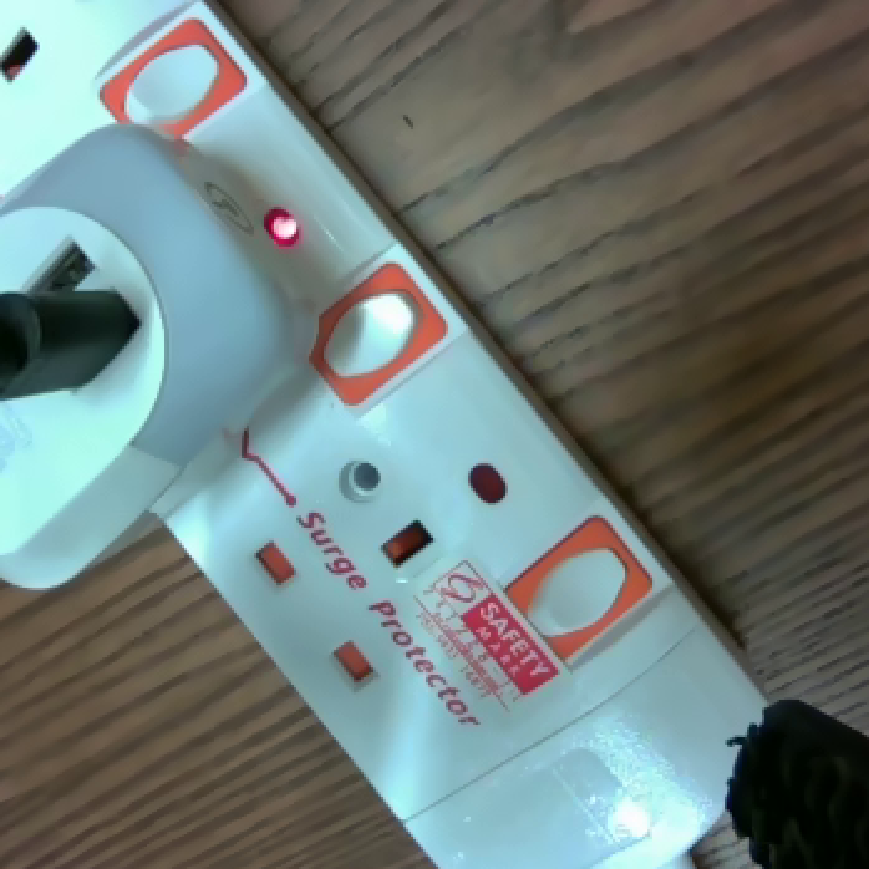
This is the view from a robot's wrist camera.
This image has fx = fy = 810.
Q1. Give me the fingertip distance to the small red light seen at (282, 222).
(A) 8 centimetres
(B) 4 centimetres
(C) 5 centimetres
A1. A

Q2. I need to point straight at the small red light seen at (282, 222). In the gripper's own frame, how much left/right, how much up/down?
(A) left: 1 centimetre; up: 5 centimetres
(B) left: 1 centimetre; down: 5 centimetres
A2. A

